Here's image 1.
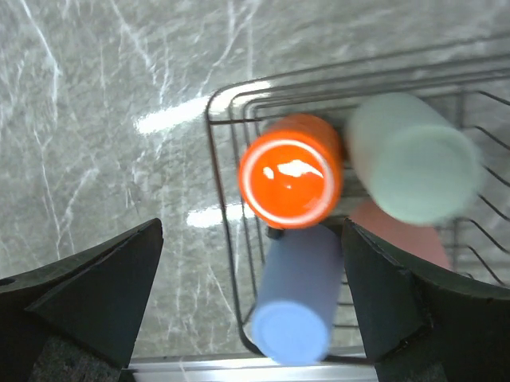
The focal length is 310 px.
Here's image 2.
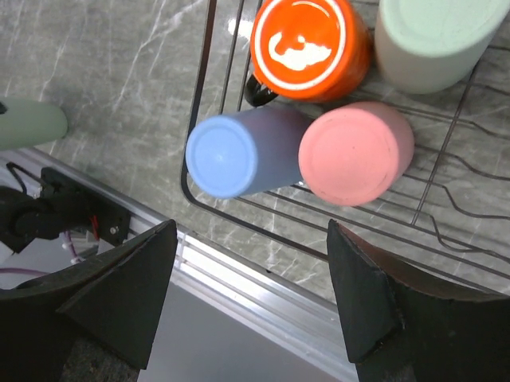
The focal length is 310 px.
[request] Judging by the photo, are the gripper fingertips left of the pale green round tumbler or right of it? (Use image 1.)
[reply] left
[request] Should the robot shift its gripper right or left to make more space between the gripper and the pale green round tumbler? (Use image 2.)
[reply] right
